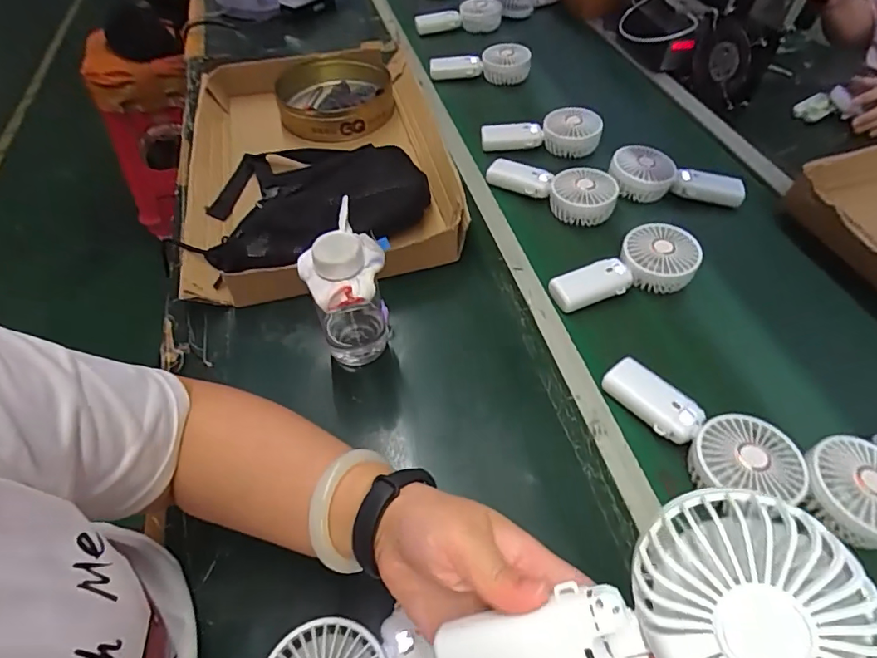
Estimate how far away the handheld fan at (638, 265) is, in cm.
59.8
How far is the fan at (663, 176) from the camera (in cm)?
71.4
